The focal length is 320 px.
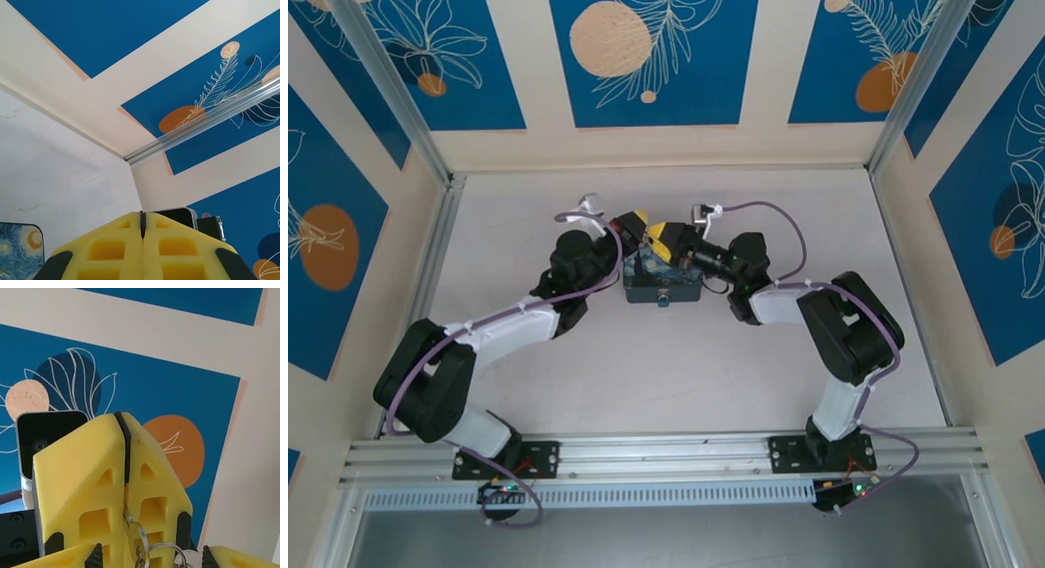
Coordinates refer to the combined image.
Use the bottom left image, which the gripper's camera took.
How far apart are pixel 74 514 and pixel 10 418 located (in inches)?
27.04

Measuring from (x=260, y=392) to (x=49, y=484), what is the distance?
63.4cm

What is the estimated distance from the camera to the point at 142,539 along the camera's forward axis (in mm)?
101

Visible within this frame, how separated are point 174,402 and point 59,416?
19.76 inches

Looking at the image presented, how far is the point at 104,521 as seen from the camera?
0.323 ft

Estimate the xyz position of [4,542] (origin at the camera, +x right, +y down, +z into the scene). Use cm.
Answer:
(-5.9, 5.0, 13.9)

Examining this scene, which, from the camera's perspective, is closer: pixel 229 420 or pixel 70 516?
pixel 70 516

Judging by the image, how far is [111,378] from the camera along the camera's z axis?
698 mm

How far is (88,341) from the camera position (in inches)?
27.73

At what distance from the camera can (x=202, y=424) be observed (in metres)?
0.67

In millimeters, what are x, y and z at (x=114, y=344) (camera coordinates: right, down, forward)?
(-54, -178, 698)

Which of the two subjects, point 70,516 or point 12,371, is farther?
point 12,371

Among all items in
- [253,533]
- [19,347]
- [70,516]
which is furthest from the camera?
[19,347]

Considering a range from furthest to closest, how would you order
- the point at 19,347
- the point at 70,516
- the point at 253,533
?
1. the point at 19,347
2. the point at 253,533
3. the point at 70,516

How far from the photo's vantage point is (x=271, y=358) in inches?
25.97

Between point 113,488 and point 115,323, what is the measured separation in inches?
25.65

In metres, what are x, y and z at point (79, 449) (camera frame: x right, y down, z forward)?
(-0.018, 0.007, 0.096)

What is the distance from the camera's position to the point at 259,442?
659 mm

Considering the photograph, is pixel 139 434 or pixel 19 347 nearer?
pixel 139 434

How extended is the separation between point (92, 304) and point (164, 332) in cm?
16.5

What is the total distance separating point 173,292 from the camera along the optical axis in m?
0.69

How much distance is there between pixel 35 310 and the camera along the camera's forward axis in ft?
2.35

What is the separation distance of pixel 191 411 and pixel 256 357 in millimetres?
174
